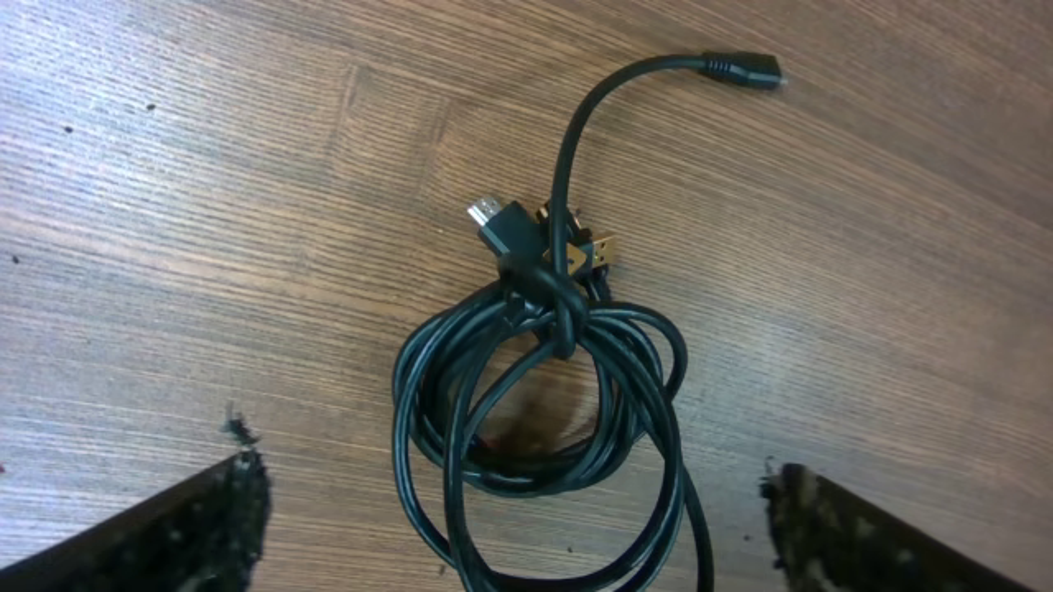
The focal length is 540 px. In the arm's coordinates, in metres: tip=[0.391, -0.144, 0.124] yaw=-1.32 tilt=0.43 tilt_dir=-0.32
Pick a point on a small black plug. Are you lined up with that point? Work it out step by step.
Small black plug: at (744, 68)
Spot straight below the gripper: (456, 364)
Offset right in the picture ≈ 0.127 m
Offset up in the picture ≈ 0.121 m
Picture right, in the arm's axes = (cos(yaw), sin(yaw)) = (cos(-1.32), sin(-1.32)) = (0.248, -0.969)
Picture up, in the arm's axes = (-sin(yaw), cos(yaw)) = (0.969, 0.248)
Move = offset right * picture right + offset up * picture up = 0.127 * (0.248, -0.969) + 0.121 * (0.969, 0.248) = (0.149, -0.093) m
Target = tip + move = (0.391, -0.144) + (0.149, -0.093) = (0.540, -0.237) m
Distance to move = sqrt(0.149^2 + (-0.093)^2) = 0.176 m
Lined up (within 0.02 m)? 0.176 >= 0.02, so no
